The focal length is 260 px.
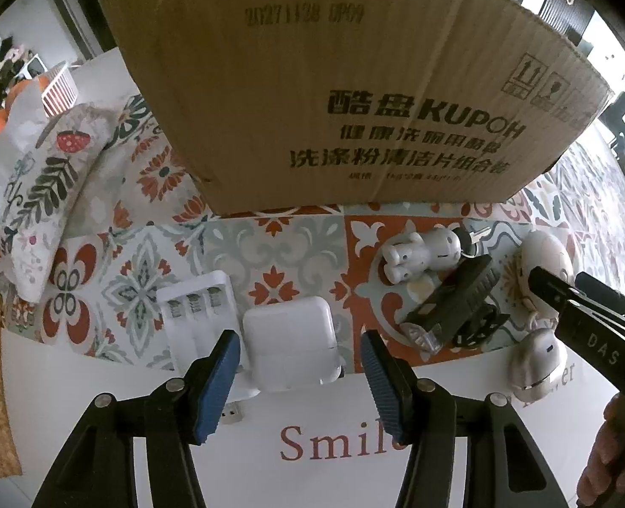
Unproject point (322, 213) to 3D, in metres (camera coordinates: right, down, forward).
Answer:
(0.007, -0.027, 0.171)

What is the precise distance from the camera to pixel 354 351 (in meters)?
0.143

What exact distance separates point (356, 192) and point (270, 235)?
0.060 metres

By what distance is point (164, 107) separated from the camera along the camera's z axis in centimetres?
7.3

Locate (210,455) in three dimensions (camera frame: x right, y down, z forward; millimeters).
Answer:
(-62, 125, 117)

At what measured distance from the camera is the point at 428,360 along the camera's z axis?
0.464 feet

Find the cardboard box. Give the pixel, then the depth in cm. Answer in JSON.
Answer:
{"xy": [345, 108], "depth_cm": 8.8}

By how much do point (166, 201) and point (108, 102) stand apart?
0.499 feet

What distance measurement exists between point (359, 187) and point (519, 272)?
0.462 feet

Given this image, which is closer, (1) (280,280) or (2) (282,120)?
(2) (282,120)

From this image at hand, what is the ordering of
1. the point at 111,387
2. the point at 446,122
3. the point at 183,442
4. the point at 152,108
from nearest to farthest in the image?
1. the point at 183,442
2. the point at 152,108
3. the point at 446,122
4. the point at 111,387

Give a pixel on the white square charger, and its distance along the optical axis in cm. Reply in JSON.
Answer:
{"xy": [292, 346], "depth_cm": 11.7}

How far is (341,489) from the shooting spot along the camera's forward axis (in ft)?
0.370

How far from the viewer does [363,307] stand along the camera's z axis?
0.151m

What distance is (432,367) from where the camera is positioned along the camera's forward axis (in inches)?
5.50

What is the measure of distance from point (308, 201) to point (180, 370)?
0.128 meters

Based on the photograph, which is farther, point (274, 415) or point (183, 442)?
point (274, 415)

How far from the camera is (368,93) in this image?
0.266ft

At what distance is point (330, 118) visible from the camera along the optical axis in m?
0.093

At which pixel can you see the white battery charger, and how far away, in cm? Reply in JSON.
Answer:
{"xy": [199, 316], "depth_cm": 14.0}
